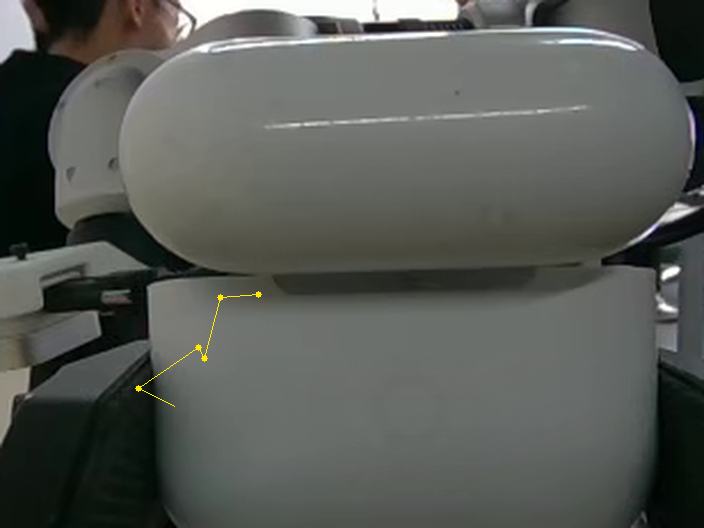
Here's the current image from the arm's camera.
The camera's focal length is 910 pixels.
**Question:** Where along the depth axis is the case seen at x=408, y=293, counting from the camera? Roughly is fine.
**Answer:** 3 inches

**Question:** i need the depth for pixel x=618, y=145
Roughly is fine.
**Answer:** 3 inches

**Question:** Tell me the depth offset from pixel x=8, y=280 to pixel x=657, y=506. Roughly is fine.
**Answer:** -5 inches

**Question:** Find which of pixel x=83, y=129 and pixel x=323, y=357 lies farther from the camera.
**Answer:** pixel x=83, y=129

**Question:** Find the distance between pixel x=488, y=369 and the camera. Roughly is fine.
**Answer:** 3 inches

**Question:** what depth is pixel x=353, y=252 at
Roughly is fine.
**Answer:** 3 inches

